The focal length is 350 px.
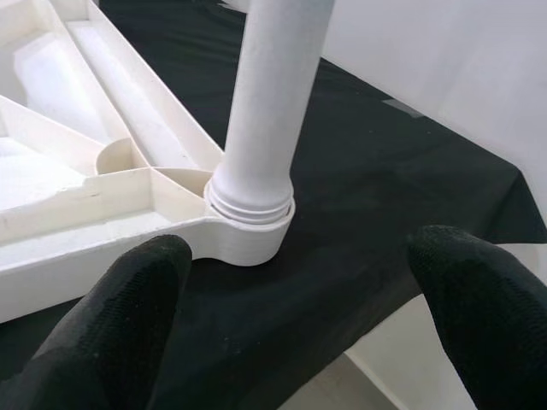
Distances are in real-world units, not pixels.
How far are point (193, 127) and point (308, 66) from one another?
135 millimetres

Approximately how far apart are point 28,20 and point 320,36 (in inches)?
16.13

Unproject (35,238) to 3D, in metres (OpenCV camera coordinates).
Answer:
(-0.134, 0.020, 0.193)

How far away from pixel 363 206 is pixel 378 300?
0.082 meters

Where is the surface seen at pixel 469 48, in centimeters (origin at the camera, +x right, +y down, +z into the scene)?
(24.7, -19.8, 44.2)

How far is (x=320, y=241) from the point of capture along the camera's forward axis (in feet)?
0.828

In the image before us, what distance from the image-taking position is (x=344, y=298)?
0.744ft

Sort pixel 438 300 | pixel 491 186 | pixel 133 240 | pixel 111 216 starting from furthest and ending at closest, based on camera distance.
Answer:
1. pixel 491 186
2. pixel 111 216
3. pixel 133 240
4. pixel 438 300

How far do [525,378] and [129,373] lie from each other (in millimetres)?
71

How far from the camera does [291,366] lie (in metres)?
0.205

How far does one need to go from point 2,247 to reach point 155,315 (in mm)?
163

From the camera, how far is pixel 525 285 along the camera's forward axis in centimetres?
6.7

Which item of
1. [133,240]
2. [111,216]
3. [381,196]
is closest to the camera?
[133,240]

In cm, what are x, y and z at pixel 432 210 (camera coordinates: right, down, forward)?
(14.2, 0.7, 31.6)

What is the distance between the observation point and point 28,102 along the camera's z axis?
29.2 cm

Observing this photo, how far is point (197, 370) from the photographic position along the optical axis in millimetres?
169

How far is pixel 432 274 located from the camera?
3.44 inches

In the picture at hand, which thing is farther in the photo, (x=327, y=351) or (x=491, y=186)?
(x=491, y=186)

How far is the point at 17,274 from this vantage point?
15.5 centimetres

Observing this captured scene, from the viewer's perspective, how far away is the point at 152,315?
7.4 cm

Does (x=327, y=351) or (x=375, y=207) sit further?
(x=375, y=207)

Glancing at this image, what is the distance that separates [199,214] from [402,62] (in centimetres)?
43.5

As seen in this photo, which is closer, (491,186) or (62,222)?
(62,222)
